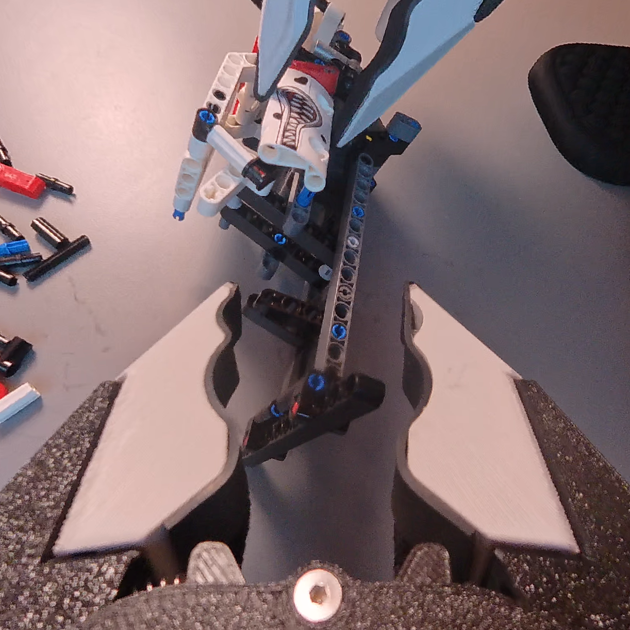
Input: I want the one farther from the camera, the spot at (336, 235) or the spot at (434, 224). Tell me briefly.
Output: The spot at (434, 224) is further.
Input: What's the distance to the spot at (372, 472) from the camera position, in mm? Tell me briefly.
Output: That's 186 mm.
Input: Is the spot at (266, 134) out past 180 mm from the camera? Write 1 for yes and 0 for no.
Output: 0
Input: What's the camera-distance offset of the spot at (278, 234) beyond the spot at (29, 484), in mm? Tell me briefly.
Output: Around 98 mm deeper.
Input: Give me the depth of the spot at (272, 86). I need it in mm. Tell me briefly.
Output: 153 mm.
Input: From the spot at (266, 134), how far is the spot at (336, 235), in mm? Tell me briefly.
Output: Somewhere around 46 mm.
